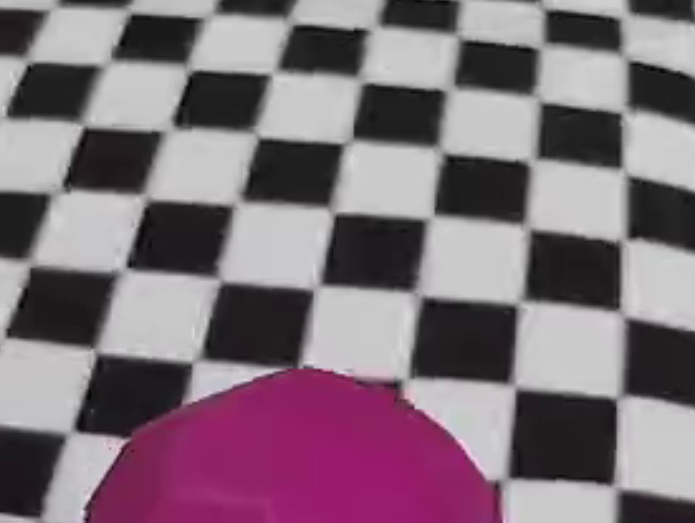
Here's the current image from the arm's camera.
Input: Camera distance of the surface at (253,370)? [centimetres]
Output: 26.2 centimetres
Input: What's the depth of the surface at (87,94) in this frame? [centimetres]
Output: 31.3 centimetres
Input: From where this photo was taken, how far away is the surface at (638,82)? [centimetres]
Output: 31.7 centimetres
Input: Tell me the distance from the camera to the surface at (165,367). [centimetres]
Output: 26.2 centimetres
